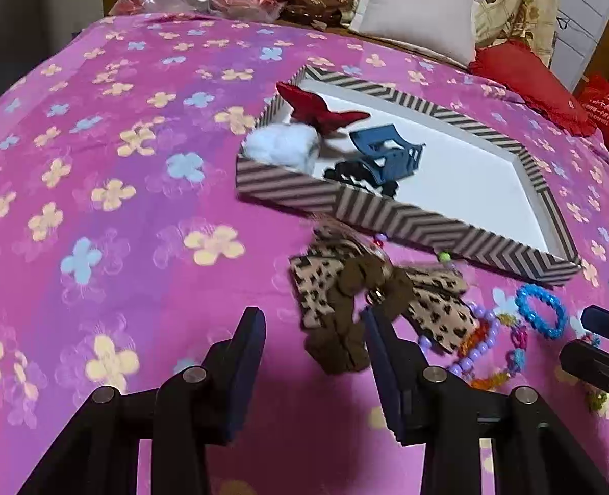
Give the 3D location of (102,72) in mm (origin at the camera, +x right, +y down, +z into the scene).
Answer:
(-333, -278, 372)

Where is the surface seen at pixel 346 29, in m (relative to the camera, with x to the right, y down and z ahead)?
(0.115, -0.627, 0.744)

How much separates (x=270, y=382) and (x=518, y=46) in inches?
45.63

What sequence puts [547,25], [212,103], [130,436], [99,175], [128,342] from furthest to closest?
[547,25], [212,103], [99,175], [128,342], [130,436]

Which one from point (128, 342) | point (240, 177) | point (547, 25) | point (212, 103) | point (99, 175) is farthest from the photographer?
point (547, 25)

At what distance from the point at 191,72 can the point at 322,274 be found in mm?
376

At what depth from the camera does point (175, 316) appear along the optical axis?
19.0cm

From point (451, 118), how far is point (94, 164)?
430 millimetres

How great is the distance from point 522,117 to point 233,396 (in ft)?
2.421

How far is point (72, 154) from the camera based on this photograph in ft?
0.851

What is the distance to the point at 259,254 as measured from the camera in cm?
22.8

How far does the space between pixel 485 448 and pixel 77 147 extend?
0.462 m

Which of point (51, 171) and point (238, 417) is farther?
point (51, 171)

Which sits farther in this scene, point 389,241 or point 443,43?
point 443,43

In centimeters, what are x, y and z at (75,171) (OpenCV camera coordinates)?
(-23.1, -7.3, 24.8)

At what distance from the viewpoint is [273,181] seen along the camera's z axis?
0.224m

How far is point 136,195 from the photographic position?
9.54 inches

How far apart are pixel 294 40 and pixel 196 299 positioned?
552mm

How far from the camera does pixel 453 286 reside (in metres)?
0.198

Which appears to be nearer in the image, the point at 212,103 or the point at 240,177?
the point at 240,177

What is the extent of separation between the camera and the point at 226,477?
0.452 ft

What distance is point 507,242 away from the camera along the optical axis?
8.34 inches

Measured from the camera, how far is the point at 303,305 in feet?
0.621
